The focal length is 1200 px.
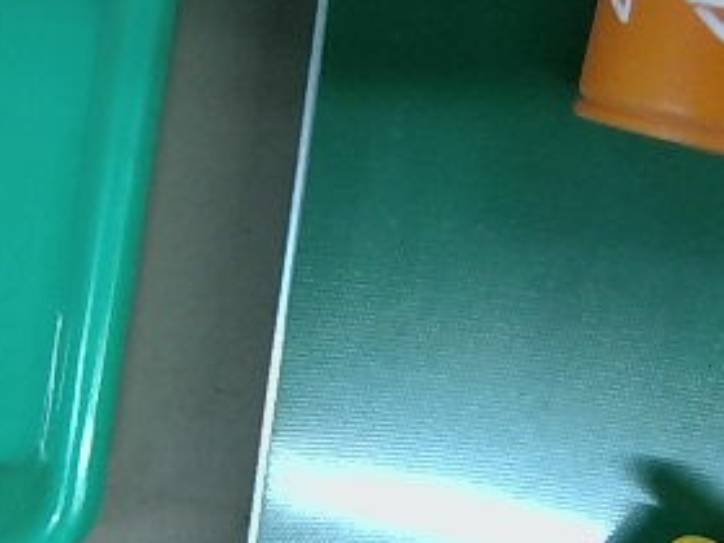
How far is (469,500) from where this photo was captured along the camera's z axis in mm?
233

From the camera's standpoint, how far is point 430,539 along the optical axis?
0.769 feet

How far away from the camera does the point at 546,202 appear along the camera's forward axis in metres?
0.221

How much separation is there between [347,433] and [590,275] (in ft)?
0.183

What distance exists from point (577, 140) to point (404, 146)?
3.2 cm

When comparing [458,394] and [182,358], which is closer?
[458,394]

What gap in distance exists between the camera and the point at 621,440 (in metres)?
0.228

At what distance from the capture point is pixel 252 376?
0.990 ft

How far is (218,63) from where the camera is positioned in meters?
0.288

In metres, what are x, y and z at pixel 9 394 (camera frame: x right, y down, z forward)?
(-0.086, 0.030, 0.305)

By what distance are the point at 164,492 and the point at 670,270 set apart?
0.493 ft

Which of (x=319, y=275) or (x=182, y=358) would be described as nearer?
(x=319, y=275)

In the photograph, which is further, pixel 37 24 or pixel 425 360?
pixel 37 24

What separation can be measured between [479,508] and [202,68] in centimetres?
12.4

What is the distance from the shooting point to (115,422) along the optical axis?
306 mm

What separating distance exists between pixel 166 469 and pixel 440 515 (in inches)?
3.87

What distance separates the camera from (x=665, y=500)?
0.230 metres

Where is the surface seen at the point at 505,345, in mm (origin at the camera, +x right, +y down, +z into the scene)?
(27, 14, 227)

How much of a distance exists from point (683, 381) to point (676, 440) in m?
0.012

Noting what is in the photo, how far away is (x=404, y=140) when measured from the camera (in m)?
0.221

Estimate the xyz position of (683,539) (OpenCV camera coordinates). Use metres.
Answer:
(0.061, 0.051, 0.222)
